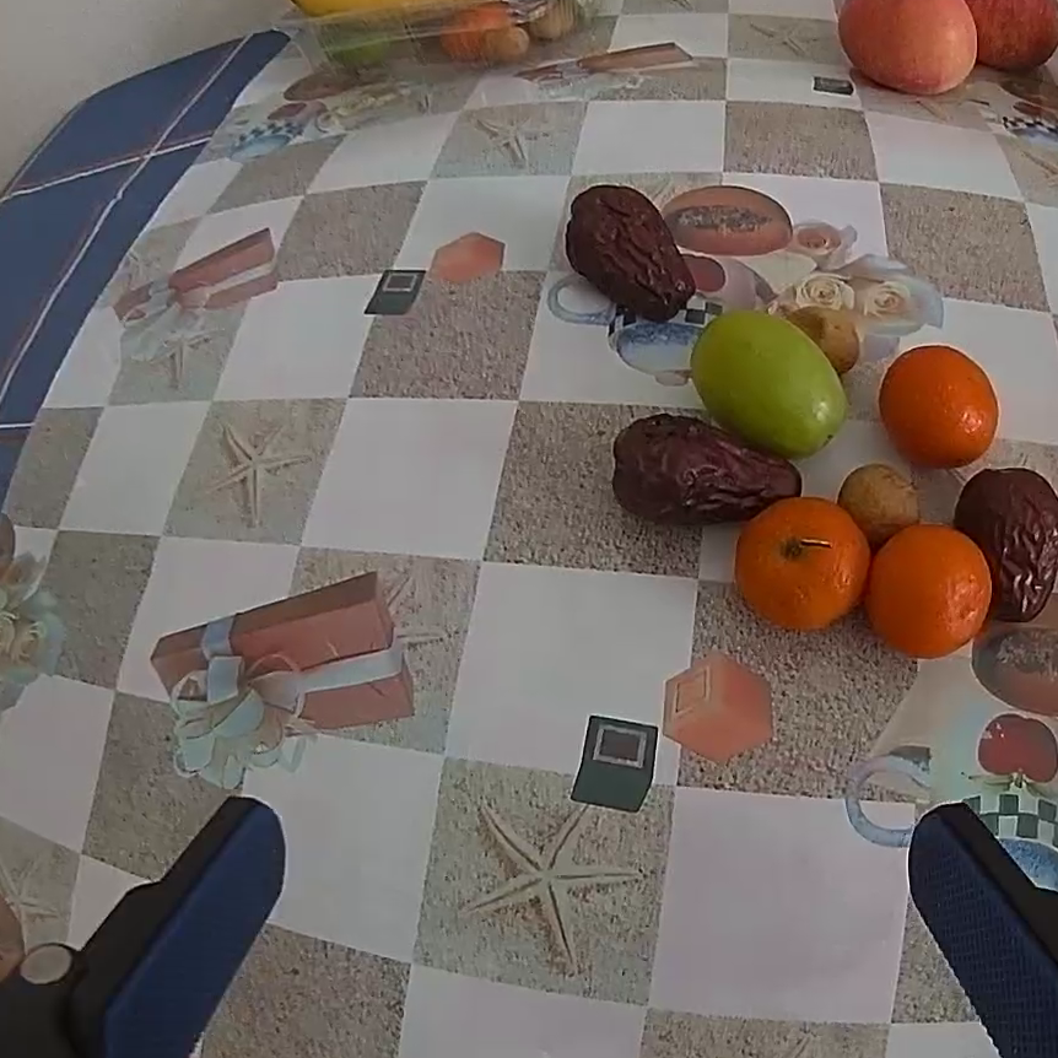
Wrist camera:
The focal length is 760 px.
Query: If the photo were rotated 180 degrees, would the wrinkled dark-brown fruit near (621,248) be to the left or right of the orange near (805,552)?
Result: Right.
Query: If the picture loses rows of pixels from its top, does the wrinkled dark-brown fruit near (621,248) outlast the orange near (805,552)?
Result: No.
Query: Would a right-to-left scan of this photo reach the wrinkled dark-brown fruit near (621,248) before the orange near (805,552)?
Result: No.
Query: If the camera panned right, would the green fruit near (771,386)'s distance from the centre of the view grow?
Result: No.
